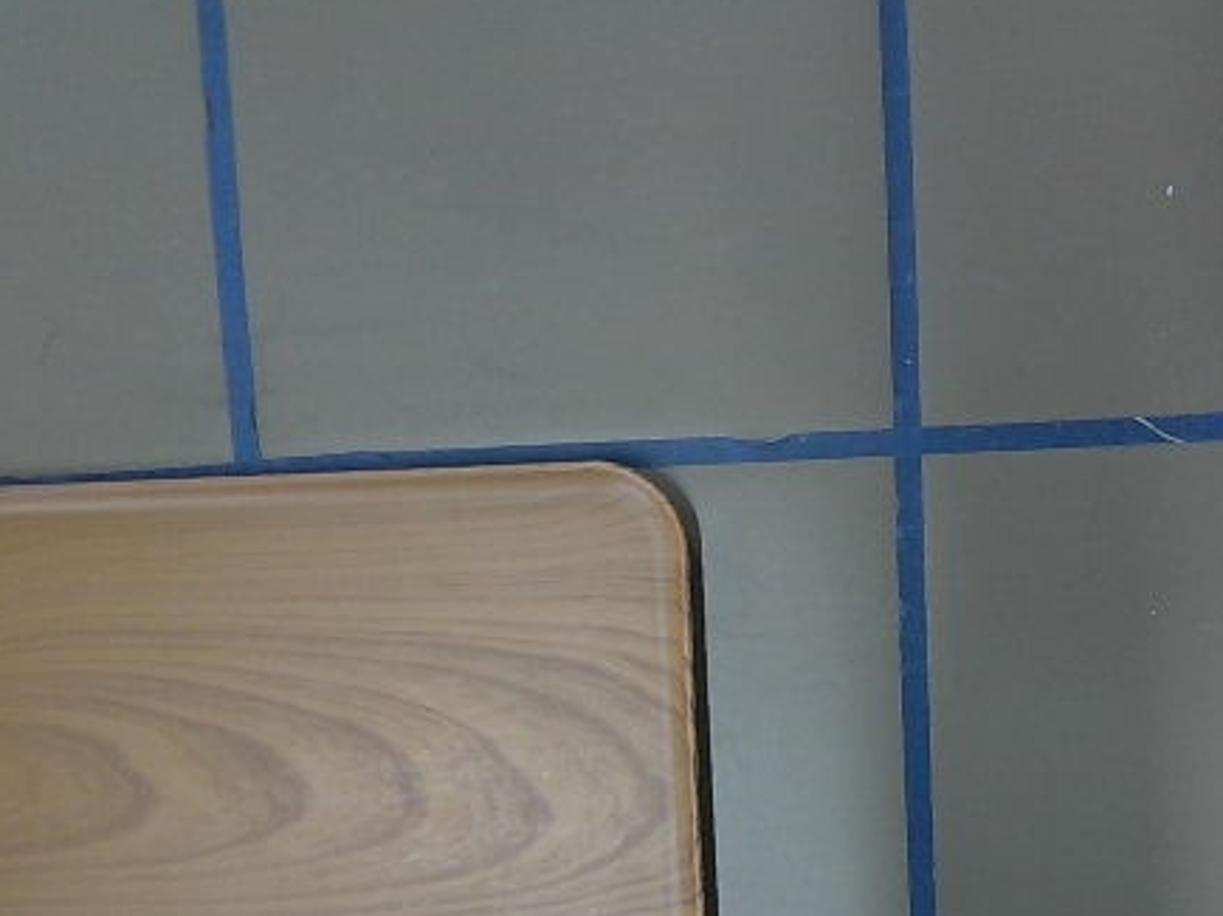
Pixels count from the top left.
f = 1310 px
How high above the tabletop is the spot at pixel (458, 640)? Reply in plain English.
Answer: The spot at pixel (458, 640) is 0.0 centimeters above the tabletop.
